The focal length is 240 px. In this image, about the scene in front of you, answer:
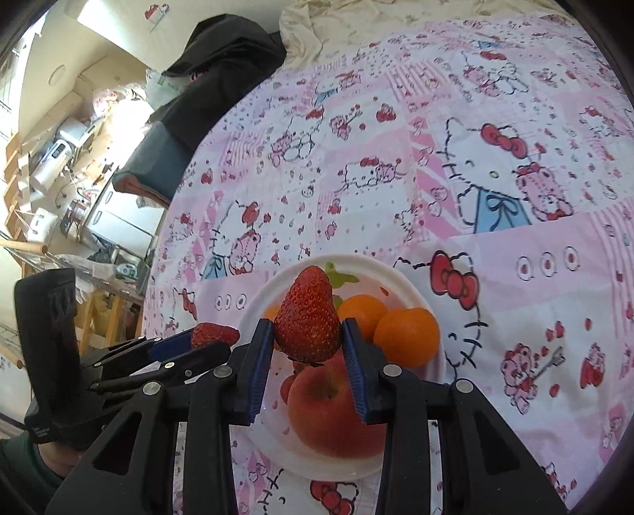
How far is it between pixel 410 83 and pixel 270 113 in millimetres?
303

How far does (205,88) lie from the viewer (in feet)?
1.913

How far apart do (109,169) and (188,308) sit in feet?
9.269

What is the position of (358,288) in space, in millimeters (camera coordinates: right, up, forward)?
(44, -22, 206)

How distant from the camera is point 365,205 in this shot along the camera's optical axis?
0.748 ft

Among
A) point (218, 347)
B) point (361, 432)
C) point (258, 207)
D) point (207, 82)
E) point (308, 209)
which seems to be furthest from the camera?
point (207, 82)

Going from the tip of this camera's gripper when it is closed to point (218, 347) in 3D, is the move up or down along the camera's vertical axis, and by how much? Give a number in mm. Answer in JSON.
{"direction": "down", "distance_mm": 25}

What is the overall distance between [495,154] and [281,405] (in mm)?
311

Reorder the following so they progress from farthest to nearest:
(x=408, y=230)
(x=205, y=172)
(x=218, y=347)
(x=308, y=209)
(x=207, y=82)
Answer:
(x=207, y=82) → (x=205, y=172) → (x=308, y=209) → (x=408, y=230) → (x=218, y=347)

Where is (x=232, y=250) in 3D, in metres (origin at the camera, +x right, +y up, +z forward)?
(-0.094, 0.016, 0.301)

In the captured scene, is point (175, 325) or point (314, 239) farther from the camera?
point (175, 325)

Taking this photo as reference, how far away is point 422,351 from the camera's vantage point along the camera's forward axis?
12.7 centimetres

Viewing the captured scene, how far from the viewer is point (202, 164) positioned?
41.2cm

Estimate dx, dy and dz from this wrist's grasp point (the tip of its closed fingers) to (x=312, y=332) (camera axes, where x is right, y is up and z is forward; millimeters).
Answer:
(1, 4, -17)

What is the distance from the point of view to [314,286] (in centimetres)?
12.1

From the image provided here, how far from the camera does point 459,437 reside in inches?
1.77

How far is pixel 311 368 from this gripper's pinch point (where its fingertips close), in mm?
34

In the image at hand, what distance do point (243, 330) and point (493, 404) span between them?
0.775ft

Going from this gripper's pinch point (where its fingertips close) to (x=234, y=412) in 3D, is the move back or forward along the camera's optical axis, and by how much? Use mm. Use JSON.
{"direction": "back", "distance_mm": 67}

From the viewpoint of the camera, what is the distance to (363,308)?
0.168 metres

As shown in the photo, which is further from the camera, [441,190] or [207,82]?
[207,82]

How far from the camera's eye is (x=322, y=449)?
4.65 inches

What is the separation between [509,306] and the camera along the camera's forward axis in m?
0.121

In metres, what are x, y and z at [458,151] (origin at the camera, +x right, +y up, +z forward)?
(0.141, 0.104, 0.179)

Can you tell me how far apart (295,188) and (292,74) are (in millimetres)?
511

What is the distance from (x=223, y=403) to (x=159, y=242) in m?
0.434

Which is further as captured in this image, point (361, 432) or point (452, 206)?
point (452, 206)
